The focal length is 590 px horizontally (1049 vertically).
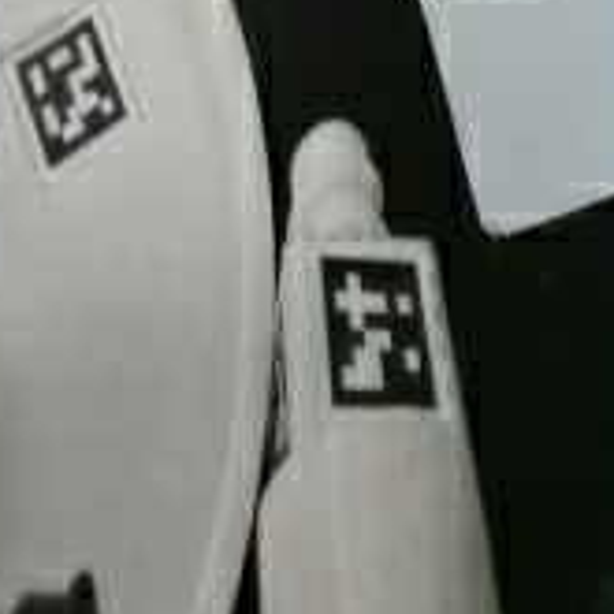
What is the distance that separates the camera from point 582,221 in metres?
0.174

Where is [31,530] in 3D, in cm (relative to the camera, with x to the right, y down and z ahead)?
(-5.5, 2.5, 11.7)

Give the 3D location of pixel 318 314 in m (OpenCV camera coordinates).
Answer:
(0.002, 0.001, 0.110)

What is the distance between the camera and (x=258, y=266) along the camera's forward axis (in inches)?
5.08

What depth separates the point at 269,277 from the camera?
0.128m

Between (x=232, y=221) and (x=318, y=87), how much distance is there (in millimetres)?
42

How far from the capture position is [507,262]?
0.164 meters

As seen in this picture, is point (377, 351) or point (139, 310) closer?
point (377, 351)

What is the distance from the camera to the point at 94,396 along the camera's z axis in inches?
4.99

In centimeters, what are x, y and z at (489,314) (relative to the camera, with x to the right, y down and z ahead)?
(4.9, 0.1, 15.8)

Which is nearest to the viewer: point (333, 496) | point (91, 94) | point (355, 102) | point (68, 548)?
point (333, 496)

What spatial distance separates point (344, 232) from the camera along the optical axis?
127mm

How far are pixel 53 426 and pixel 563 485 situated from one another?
4.77 inches

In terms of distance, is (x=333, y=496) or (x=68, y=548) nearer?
(x=333, y=496)

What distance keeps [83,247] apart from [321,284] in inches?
2.33

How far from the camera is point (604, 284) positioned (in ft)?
0.554

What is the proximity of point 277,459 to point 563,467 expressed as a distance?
0.265 feet

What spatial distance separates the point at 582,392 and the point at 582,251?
0.086 ft

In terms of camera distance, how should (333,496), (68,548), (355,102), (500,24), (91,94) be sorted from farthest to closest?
(500,24), (355,102), (91,94), (68,548), (333,496)

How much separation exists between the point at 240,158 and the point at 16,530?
6.4cm

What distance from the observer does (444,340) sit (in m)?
0.113

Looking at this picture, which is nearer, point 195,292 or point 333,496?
point 333,496

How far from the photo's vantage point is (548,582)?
14.1cm
